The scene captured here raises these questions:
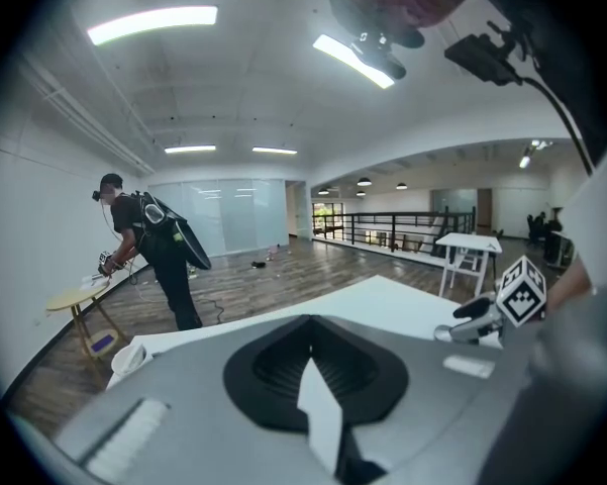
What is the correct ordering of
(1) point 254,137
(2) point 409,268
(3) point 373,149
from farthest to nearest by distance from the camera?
(1) point 254,137, (3) point 373,149, (2) point 409,268

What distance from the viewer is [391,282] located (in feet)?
1.630

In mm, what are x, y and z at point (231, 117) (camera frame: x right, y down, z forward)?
(-1656, -2852, 2763)

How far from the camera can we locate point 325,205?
17.370 feet

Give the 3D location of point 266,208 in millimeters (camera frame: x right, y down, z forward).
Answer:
(-1139, -1033, 4541)

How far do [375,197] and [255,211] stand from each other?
415.0 centimetres

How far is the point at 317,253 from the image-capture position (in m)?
3.676

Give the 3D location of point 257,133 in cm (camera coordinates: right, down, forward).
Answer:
(-126.0, -291.1, 353.1)

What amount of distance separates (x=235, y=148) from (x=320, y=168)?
8.560ft

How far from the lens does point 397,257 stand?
8.942 feet

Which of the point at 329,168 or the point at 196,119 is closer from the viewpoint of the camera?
the point at 196,119

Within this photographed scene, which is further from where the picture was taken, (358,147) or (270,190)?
(270,190)

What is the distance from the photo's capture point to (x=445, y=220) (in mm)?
2088

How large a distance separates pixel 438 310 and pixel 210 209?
4.630 m

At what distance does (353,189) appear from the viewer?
16.489ft

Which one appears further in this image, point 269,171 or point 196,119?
point 269,171

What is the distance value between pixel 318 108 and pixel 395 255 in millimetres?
3627

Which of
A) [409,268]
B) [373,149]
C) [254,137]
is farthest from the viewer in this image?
[254,137]

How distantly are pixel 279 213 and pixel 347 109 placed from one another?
3.412m

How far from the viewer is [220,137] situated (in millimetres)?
3340

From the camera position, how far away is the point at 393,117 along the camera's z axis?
224.5 centimetres

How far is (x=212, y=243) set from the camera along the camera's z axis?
152.96 inches

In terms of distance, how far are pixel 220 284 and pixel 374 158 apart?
385.6cm
